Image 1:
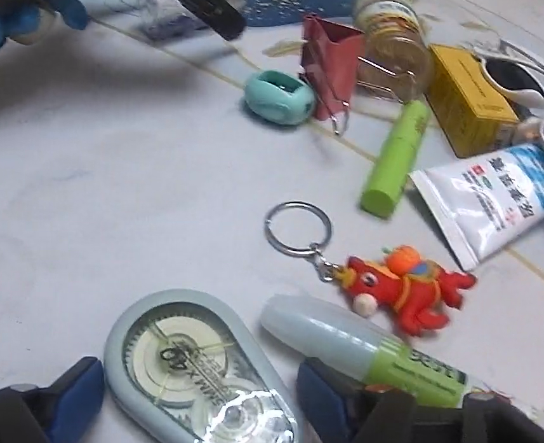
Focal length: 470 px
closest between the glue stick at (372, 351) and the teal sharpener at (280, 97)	The glue stick.
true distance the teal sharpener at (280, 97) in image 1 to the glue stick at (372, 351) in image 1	14.3 cm.
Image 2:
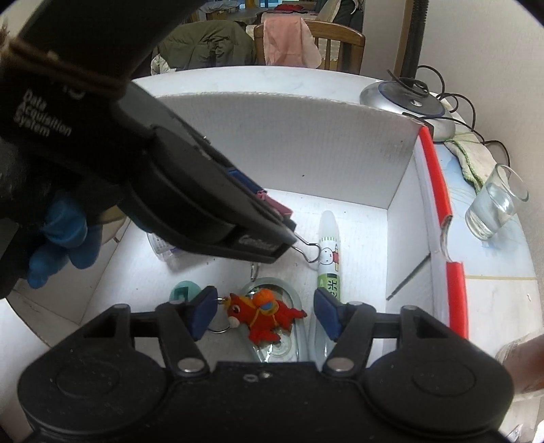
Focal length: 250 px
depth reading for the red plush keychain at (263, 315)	16.7 cm.
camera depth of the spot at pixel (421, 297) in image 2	13.3 cm.
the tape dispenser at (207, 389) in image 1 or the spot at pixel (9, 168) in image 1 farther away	The spot at pixel (9, 168) in image 1.
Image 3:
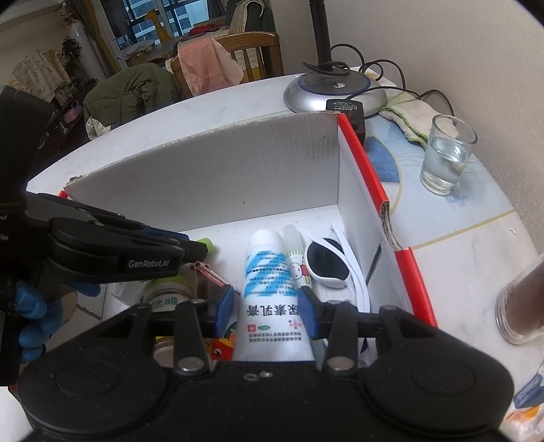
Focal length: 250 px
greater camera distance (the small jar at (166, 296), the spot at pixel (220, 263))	The spot at pixel (220, 263).
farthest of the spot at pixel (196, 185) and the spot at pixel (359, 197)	The spot at pixel (196, 185).
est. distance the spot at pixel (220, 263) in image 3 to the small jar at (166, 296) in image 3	7.6 cm.
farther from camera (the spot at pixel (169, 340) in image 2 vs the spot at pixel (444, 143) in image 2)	The spot at pixel (444, 143) in image 2.
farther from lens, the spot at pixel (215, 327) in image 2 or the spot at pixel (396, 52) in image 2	The spot at pixel (396, 52) in image 2.
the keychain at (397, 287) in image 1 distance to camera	18.7 cm.
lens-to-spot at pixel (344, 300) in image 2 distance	20.2 cm.
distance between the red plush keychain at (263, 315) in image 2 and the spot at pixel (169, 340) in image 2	10.7 cm.
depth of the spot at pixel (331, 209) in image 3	25.8 cm.
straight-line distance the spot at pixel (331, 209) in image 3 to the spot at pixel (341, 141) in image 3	9.0 cm.
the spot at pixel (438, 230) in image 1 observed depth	22.2 cm.
